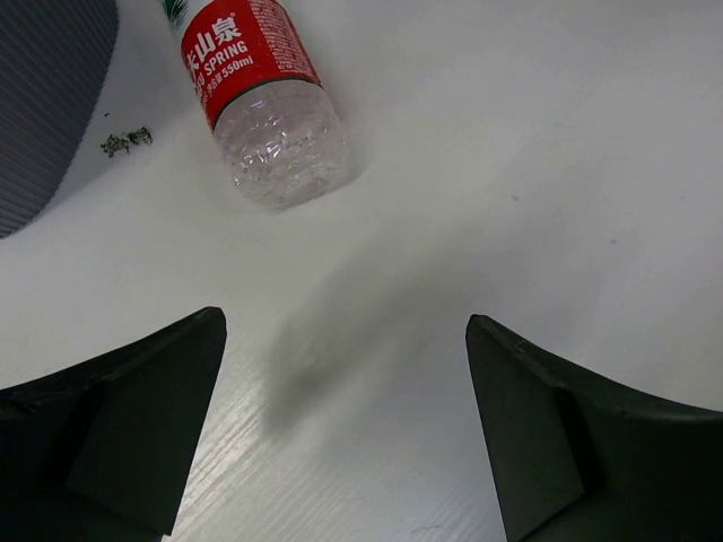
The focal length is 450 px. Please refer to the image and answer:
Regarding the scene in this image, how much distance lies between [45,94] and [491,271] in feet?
0.83

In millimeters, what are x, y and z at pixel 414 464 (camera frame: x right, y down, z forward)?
(27, 98, 228)

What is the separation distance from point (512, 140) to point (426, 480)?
200 millimetres

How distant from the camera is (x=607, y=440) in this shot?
0.216 feet

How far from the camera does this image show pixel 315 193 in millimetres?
253

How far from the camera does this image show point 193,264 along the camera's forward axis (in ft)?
0.81

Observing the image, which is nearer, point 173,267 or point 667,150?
point 173,267

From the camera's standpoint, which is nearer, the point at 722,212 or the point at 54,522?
the point at 54,522

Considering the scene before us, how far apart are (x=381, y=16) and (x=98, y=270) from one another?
9.07 inches

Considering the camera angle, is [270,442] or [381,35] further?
[381,35]

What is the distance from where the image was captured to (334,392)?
23.4cm

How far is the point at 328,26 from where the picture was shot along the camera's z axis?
27.9 centimetres

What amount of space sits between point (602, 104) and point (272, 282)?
0.23 m

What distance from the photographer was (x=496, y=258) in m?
0.25

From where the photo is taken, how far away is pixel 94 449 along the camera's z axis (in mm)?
79

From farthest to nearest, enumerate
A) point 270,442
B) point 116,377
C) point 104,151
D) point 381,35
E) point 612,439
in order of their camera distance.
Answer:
point 381,35, point 104,151, point 270,442, point 116,377, point 612,439

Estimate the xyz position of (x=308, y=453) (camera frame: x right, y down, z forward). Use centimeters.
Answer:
(-2.7, 9.2, 22.7)

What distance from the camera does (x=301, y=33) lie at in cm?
27.7

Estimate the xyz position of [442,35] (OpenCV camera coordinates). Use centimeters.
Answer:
(5.1, -15.3, 28.1)

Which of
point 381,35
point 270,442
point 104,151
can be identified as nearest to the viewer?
point 270,442

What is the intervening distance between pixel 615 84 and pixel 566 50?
3.7 centimetres

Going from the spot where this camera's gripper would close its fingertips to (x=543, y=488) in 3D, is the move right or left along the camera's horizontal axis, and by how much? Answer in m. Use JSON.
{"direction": "right", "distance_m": 0.043}

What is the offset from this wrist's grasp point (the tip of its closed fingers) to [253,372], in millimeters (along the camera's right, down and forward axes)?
(-51, 35, 85)

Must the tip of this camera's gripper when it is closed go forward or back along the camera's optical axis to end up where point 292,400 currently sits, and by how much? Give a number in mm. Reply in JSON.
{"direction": "forward", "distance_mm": 83}

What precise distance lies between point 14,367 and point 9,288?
43 mm

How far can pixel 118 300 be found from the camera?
9.44 inches

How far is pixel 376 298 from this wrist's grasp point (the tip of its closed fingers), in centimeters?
9.7
